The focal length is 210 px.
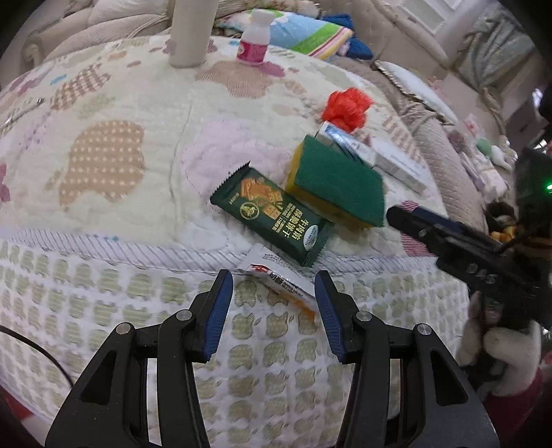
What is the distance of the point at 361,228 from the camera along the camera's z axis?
0.664 feet

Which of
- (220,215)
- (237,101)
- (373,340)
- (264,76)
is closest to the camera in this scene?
(373,340)

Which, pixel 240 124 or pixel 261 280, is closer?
pixel 261 280

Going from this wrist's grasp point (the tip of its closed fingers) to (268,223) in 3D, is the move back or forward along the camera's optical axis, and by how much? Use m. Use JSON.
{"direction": "forward", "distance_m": 0.029}

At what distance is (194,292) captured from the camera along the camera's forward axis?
0.13 meters

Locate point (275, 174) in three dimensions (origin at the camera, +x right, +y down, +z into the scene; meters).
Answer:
(0.002, -0.048, 0.198)

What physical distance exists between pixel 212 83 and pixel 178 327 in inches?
11.39

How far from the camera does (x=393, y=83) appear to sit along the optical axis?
105.1cm

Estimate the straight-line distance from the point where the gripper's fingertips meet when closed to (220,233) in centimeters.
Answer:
5.6

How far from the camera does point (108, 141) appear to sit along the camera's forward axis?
0.513 ft

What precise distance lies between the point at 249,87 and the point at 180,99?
0.327 feet

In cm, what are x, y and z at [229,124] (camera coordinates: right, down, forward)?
(-4.8, -10.9, 20.9)

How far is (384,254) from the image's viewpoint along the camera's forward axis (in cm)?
20.0

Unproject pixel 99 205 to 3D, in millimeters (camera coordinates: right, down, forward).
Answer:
(-144, -16, 133)

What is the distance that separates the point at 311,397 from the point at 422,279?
0.610 feet

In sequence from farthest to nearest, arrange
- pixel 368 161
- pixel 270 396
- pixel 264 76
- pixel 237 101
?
1. pixel 264 76
2. pixel 237 101
3. pixel 368 161
4. pixel 270 396

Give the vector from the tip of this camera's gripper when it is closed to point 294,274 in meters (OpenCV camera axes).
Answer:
(0.014, -0.002, 0.011)

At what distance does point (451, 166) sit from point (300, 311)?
1.05 metres

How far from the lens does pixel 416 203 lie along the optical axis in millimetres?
259

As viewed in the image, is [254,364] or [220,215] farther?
[220,215]

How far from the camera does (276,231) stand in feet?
0.52

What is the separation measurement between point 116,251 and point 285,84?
32.1 centimetres

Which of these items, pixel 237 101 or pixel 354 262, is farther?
pixel 237 101

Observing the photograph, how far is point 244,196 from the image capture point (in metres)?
0.16

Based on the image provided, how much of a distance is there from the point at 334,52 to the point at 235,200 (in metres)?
1.04

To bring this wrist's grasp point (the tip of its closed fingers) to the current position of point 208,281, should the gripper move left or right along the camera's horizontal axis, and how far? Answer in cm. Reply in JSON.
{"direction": "left", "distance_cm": 4.5}

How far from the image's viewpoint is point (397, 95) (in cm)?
101.2
